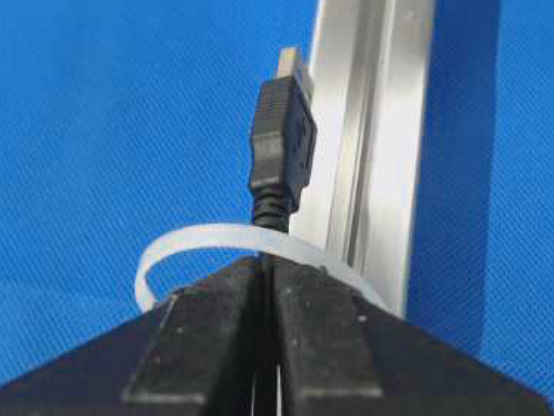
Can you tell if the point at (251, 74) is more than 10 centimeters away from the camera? yes
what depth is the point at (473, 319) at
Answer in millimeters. 243 millimeters
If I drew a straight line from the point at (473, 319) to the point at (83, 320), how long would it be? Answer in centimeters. 9.8 centimeters
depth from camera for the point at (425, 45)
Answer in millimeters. 246 millimeters
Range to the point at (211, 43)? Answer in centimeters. 28.2 centimeters
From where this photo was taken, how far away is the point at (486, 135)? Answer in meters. 0.270 meters
